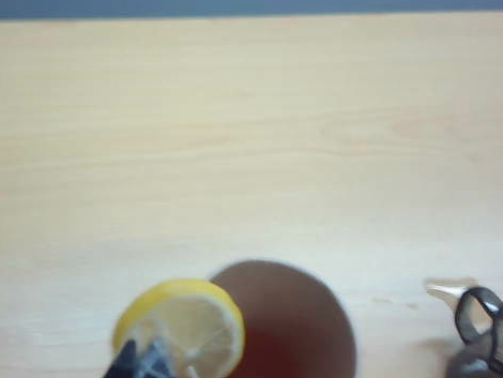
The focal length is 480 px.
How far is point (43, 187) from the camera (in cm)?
35.8
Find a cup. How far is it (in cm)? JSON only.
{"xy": [296, 373], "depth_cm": 24.3}
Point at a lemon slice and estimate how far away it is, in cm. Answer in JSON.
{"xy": [189, 314], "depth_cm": 18.6}
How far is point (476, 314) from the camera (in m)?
0.316
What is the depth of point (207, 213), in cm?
35.3
